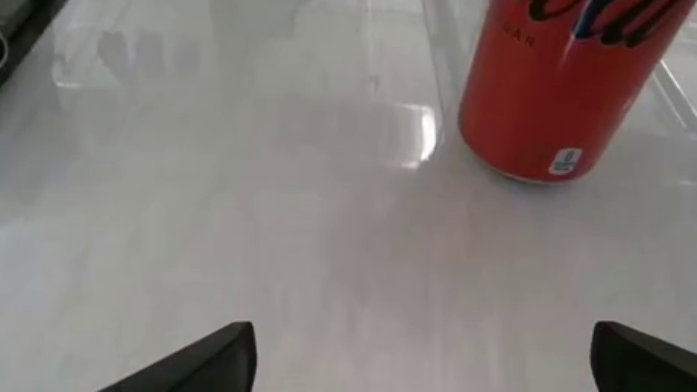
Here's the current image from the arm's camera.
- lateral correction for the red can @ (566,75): Right
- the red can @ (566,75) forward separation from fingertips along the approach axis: 9.5 cm
